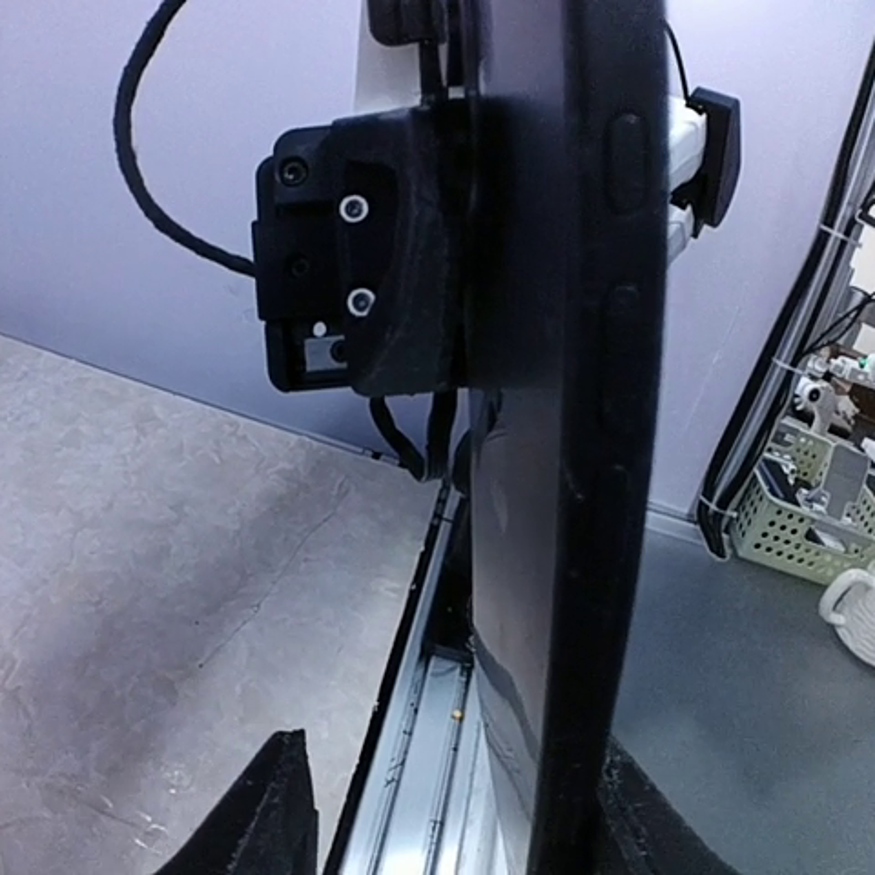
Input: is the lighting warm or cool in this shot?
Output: cool, with a bluish-purple tint
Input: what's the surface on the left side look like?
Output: it's a pale grey with a mottled, marble-like pattern and some thin lines.
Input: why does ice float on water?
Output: water expands when it freezes, so ice is less dense than the liquid.
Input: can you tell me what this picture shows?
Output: a close-up of a tall dark slab with buttons along its edge, with black machine parts, a metal rail and a basket of odds and ends around it.
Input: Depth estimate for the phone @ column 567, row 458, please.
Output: Approximately 2.2 inches
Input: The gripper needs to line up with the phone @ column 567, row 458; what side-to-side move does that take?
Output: Right: 0.4 inches
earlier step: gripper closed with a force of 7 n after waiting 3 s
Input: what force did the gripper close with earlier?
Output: 7 n
